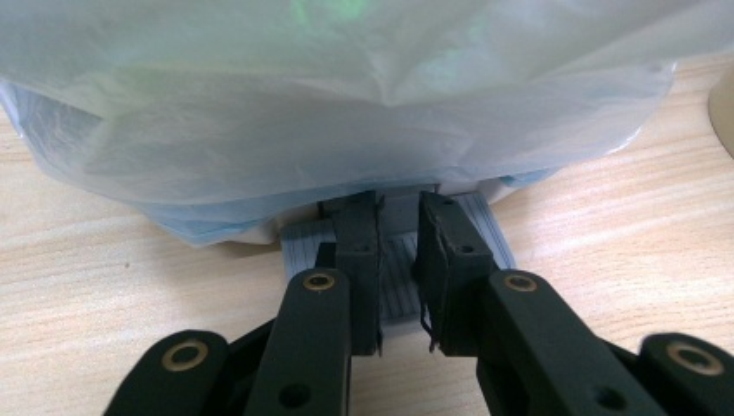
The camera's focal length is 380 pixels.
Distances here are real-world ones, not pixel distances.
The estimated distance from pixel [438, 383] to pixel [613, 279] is 72mm.
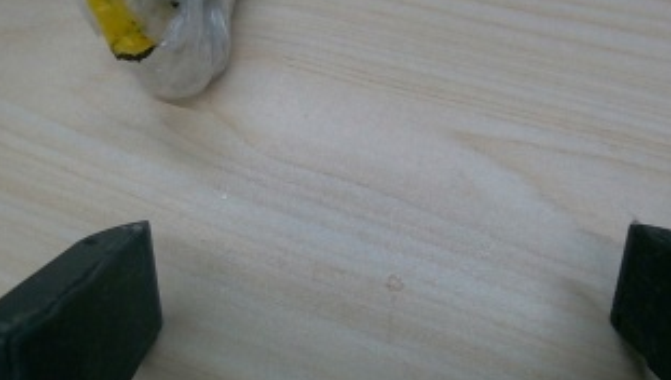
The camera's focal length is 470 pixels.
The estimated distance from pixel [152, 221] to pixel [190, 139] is 23mm.
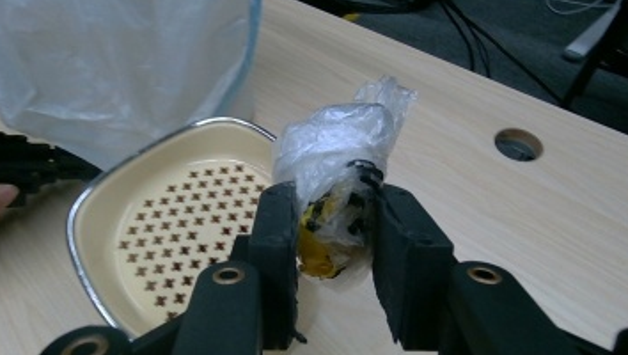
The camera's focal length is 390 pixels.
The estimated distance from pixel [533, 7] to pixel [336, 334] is 1951mm.
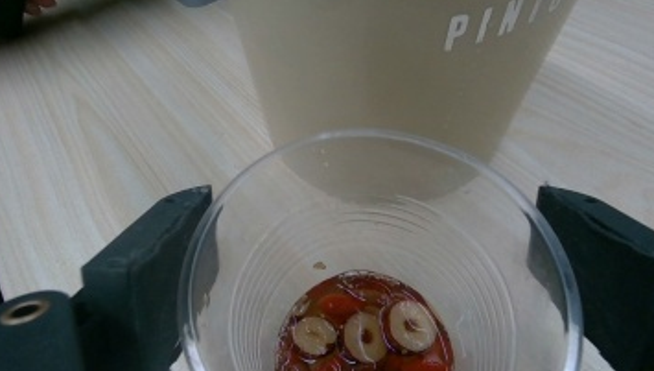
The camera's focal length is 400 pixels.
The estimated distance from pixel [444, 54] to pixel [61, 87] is 253mm.
